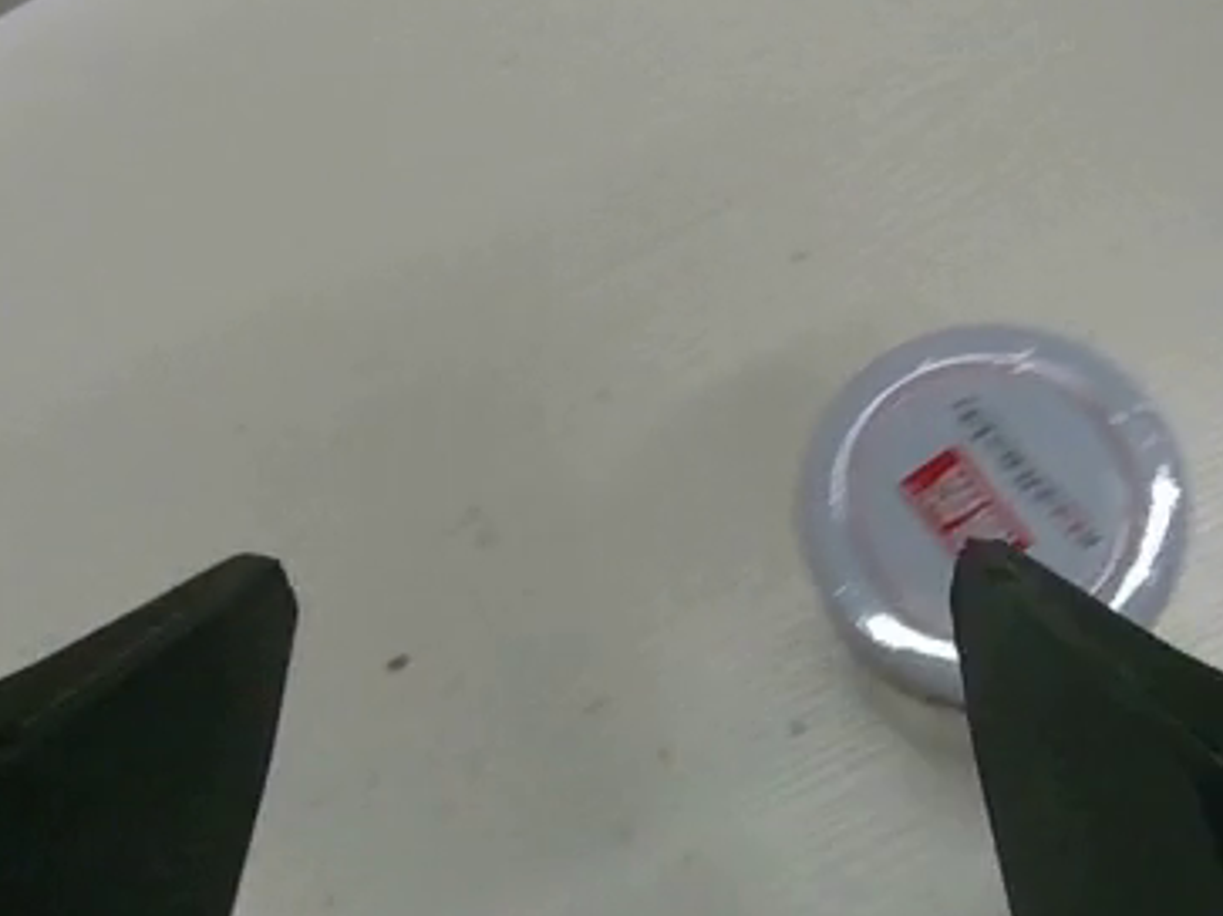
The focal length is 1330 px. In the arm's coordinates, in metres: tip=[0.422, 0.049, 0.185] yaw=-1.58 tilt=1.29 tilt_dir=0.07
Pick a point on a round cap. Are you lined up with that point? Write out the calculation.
Round cap: pixel (1005, 432)
Spot straight below the gripper: (833, 778)
Offset right in the picture ~ 0.045 m
Offset up in the picture ~ 0.039 m
Picture right, in the arm's axes = (cos(yaw), sin(yaw)) = (cos(-1.58), sin(-1.58)) = (-0.009, -1.000)
Picture up, in the arm's axes = (-sin(yaw), cos(yaw)) = (1.000, -0.009)
Move = offset right * picture right + offset up * picture up = 0.045 * (-0.009, -1.000) + 0.039 * (1.000, -0.009) = (0.039, -0.045) m
New position = tip + move = (0.422, 0.049) + (0.039, -0.045) = (0.461, 0.004) m
Length of the move = sqrt(0.039**2 + (-0.045)**2) = 0.060 m
Lined up (within 0.02 m)? 0.060 >= 0.02, so no
